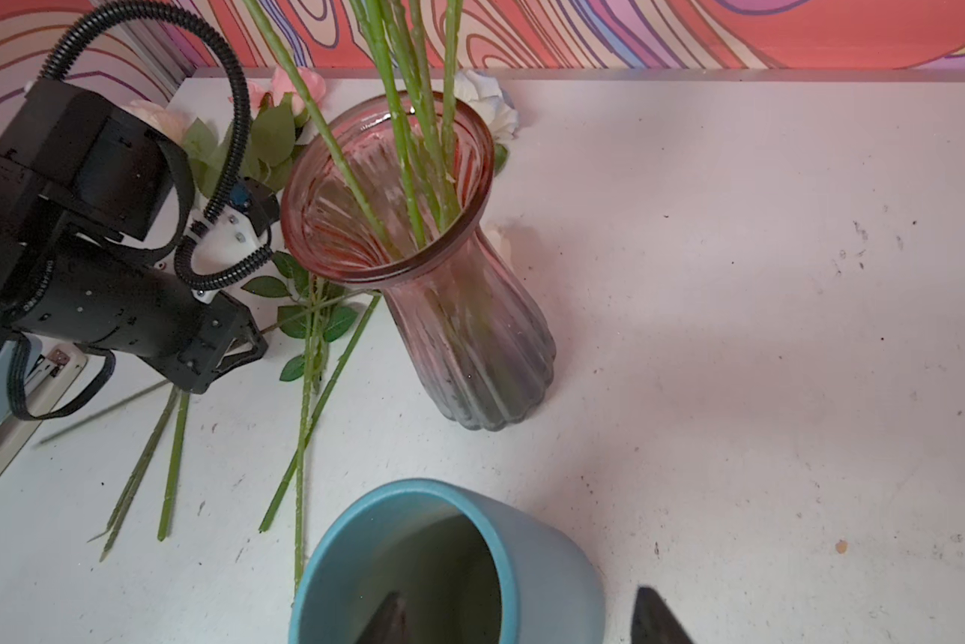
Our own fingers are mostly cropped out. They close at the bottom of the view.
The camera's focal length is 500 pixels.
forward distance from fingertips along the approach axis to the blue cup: 4.0 centimetres
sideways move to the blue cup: left by 0.3 centimetres
